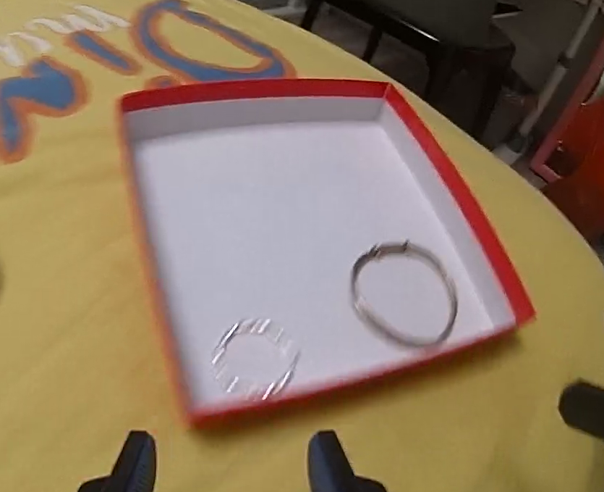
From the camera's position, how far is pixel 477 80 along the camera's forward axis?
1259 mm

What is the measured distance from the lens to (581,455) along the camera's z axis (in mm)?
225

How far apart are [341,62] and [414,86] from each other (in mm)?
1199

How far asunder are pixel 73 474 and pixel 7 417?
4.3cm

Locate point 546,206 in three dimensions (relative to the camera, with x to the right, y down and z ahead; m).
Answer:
(0.236, -0.047, 0.383)

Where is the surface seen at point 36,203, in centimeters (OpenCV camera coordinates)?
(-16.0, -3.2, 23.9)

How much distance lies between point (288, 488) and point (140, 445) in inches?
4.16

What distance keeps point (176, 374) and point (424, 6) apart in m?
0.924

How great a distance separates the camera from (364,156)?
1.076 feet

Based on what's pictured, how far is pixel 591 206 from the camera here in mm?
1121

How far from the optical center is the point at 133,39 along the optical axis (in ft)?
1.235

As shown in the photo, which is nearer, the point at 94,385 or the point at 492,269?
the point at 94,385

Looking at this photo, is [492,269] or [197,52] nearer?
[492,269]

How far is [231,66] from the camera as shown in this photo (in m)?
0.374

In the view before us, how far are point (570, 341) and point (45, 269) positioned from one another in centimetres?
34.8

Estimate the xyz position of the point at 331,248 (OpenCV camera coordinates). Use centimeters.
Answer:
(1.8, 0.2, 27.0)

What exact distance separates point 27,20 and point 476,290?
52.8 centimetres

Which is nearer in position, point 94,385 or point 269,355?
point 94,385

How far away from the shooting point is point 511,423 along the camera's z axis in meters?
0.224

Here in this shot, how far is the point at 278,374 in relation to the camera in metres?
0.214

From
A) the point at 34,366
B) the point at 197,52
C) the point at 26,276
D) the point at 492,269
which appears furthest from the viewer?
the point at 197,52

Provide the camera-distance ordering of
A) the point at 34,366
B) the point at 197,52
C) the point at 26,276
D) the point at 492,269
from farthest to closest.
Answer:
1. the point at 197,52
2. the point at 492,269
3. the point at 26,276
4. the point at 34,366

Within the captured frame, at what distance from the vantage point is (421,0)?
824 millimetres
